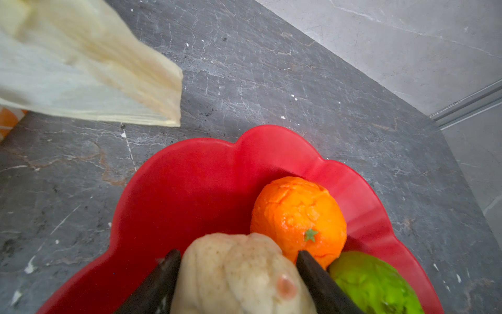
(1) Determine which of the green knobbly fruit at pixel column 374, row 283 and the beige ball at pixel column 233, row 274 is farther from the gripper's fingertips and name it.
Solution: the green knobbly fruit
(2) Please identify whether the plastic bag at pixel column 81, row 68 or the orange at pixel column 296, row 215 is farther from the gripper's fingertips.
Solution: the plastic bag
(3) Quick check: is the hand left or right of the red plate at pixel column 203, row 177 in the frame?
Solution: right
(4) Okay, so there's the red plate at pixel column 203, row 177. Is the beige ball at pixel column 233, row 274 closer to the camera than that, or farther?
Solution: closer
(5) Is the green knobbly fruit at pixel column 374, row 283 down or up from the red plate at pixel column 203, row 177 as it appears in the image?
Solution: down
